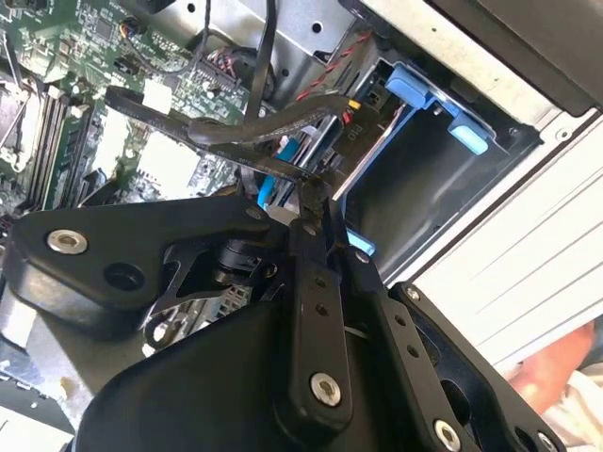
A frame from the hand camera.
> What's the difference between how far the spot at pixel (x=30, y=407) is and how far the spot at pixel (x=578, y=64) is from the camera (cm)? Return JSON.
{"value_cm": 20.6}
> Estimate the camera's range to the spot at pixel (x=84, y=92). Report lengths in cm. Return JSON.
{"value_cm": 30.4}
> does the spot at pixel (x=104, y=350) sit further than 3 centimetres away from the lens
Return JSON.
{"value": true}
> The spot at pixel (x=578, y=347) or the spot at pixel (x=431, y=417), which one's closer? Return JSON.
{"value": "spot at pixel (x=431, y=417)"}
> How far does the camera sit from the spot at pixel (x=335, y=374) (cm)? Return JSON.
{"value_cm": 6.9}
